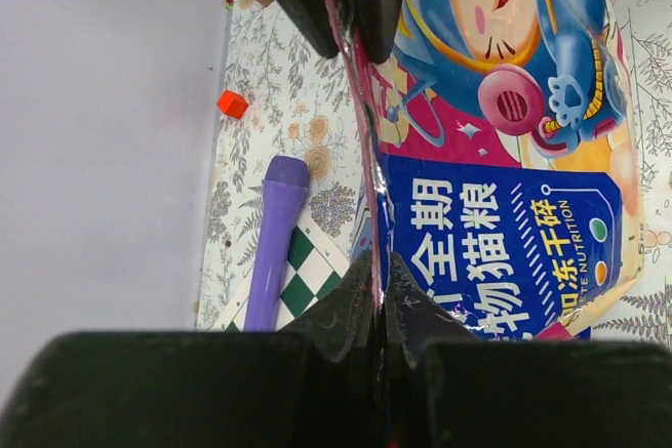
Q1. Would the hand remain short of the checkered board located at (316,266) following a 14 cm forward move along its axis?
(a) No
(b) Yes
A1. b

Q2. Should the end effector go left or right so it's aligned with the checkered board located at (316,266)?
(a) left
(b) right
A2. a

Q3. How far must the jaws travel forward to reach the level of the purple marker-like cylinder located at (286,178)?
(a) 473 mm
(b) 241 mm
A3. b

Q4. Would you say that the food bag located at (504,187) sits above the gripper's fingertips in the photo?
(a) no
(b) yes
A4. b

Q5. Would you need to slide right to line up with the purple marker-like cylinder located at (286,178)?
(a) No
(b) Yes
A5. a

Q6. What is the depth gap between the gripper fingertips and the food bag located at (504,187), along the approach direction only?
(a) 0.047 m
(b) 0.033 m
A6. a

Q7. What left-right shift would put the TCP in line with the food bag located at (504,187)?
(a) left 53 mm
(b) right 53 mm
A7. b

